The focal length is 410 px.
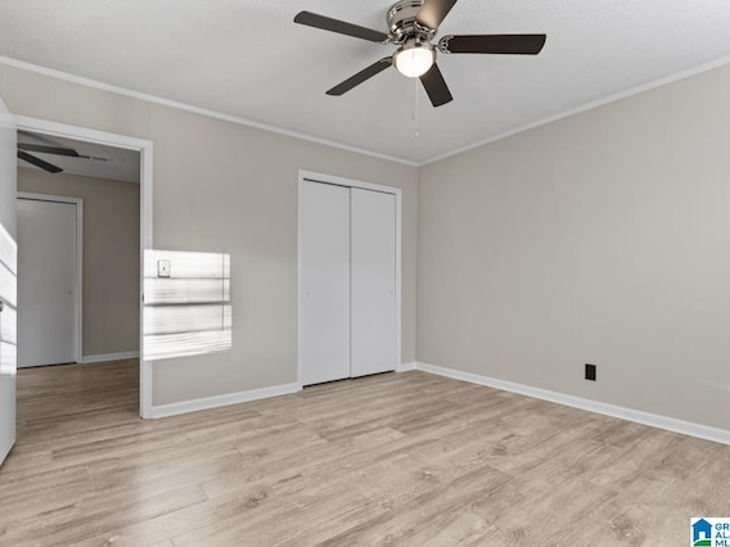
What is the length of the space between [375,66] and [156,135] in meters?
1.96

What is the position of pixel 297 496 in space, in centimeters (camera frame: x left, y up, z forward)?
(33, -109, 197)

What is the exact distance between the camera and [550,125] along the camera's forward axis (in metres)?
3.59

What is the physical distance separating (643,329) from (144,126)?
4072 mm

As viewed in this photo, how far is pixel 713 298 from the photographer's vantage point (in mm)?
2717

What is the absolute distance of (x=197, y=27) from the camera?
228 centimetres

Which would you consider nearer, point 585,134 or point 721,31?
point 721,31

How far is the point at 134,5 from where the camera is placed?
2.10 metres

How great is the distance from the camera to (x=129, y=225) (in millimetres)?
5471

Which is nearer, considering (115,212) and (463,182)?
(463,182)

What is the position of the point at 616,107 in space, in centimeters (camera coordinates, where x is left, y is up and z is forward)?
(-193, 128, 318)

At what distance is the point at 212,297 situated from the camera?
11.2 feet

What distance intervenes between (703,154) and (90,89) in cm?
429

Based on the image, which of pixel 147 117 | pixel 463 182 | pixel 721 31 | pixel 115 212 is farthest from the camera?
pixel 115 212

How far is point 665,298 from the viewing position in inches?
116

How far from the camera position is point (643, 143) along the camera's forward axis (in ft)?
10.0

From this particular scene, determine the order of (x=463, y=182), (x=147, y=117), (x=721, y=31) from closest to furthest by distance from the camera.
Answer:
(x=721, y=31), (x=147, y=117), (x=463, y=182)

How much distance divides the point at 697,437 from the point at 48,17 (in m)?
4.69

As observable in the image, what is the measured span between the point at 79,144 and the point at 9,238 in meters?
2.03

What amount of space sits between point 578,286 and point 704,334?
2.85ft

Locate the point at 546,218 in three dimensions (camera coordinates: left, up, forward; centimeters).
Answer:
(-161, 48, 364)

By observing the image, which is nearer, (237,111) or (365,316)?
(237,111)

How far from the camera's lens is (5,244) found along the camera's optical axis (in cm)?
227
